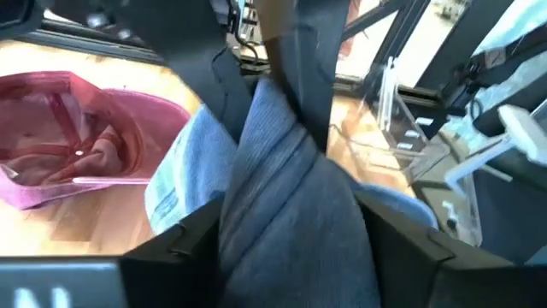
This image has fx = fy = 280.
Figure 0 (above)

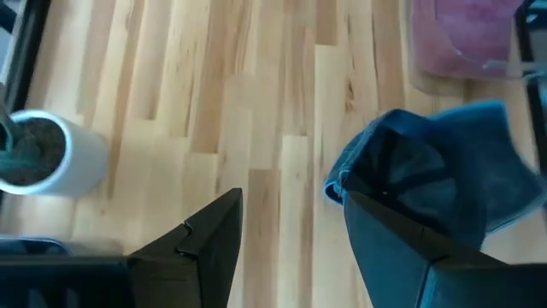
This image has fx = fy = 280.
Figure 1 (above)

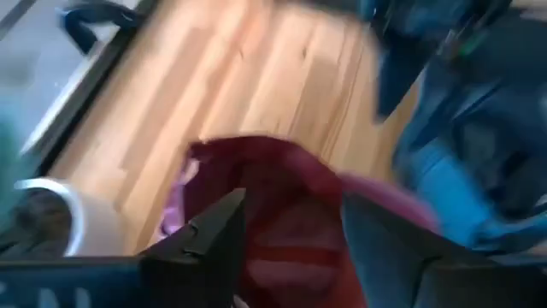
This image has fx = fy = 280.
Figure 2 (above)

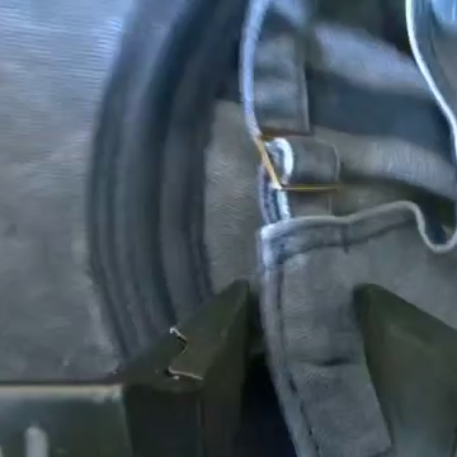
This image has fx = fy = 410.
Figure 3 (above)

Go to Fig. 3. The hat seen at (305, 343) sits 0.013 m from the gripper's fingertips.
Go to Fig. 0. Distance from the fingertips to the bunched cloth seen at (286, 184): 0.038 m.
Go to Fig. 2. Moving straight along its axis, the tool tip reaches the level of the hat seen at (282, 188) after 0.176 m.
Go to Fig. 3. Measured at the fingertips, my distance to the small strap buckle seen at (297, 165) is 0.037 m.
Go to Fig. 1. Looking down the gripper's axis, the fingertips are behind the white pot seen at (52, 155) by 0.186 m.
